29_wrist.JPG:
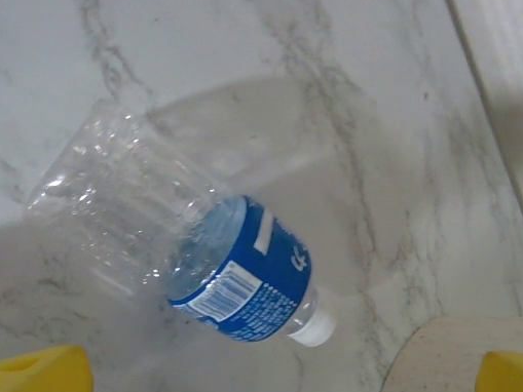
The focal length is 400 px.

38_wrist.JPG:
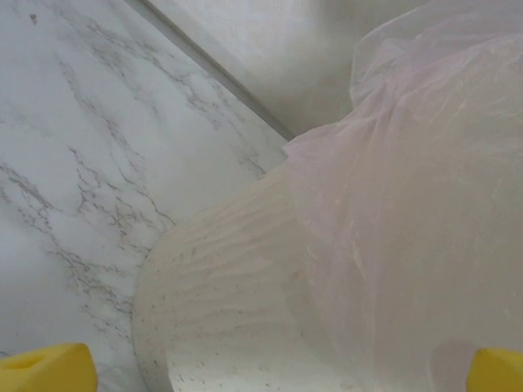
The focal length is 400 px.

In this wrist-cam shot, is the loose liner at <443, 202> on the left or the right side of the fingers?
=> right
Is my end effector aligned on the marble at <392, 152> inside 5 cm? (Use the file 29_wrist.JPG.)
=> No.
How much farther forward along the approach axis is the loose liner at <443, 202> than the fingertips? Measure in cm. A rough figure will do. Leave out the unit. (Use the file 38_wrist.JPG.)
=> 7
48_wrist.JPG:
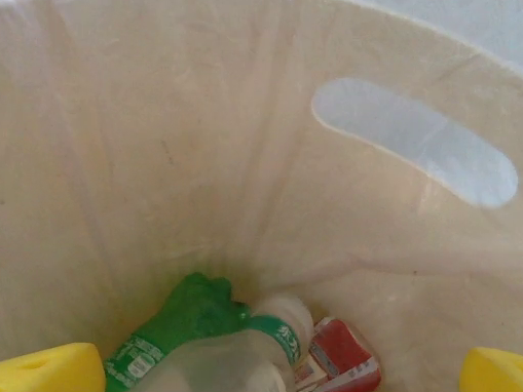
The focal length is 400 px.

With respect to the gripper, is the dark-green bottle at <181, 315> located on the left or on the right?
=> left
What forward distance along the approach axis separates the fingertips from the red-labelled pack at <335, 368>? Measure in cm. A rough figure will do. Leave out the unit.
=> 11
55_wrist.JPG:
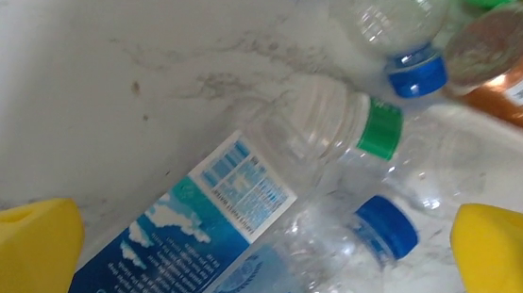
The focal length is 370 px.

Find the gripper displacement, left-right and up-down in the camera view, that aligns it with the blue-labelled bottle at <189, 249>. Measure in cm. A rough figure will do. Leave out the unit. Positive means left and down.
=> [3, 5]
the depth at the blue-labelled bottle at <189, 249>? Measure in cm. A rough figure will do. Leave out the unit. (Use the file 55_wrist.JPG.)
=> 15
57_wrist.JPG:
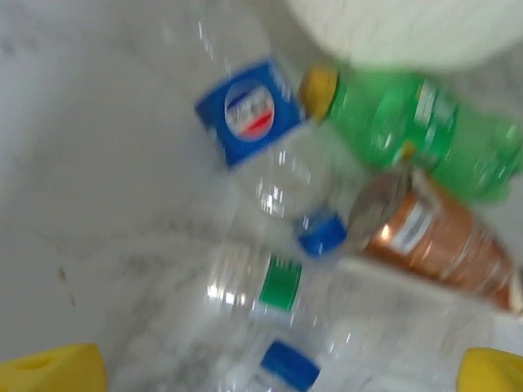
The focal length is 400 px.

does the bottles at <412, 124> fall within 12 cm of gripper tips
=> No.
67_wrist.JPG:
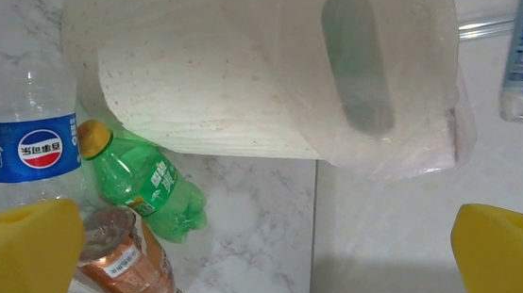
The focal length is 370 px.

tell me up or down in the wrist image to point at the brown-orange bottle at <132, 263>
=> down
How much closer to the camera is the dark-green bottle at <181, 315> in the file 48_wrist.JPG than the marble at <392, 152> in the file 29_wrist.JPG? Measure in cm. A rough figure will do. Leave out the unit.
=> 9
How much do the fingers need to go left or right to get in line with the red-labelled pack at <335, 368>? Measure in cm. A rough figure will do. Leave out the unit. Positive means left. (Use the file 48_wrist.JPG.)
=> -3
